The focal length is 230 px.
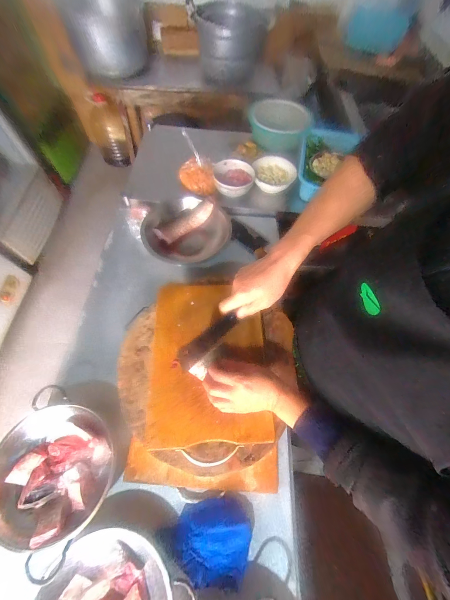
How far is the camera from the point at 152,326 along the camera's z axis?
0.54 meters

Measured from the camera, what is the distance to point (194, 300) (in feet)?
1.82

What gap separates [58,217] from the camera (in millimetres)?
1543

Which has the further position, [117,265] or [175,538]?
[117,265]

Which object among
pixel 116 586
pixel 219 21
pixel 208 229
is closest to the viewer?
pixel 116 586

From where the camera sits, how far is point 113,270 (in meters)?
0.69

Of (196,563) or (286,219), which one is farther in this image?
(286,219)

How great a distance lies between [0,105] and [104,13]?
0.70m

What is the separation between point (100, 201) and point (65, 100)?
55.5 centimetres

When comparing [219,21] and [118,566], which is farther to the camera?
[219,21]

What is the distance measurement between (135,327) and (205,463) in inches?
12.82

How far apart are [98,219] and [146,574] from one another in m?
1.92

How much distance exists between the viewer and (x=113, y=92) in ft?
3.49

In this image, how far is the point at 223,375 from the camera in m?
0.43

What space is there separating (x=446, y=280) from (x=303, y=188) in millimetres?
778

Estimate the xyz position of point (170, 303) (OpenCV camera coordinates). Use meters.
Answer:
(-0.132, 0.009, 0.553)

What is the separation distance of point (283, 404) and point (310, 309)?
182 mm

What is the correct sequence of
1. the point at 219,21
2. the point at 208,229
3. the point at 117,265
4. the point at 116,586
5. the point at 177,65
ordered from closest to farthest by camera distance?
the point at 116,586 < the point at 117,265 < the point at 208,229 < the point at 219,21 < the point at 177,65

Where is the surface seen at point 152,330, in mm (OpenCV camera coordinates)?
(-173, 72, 538)

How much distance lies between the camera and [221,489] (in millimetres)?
491

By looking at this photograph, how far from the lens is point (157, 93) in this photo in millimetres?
1100

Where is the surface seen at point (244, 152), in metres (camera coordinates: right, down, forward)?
(0.080, -0.608, 0.940)

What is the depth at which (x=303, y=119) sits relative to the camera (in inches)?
41.19
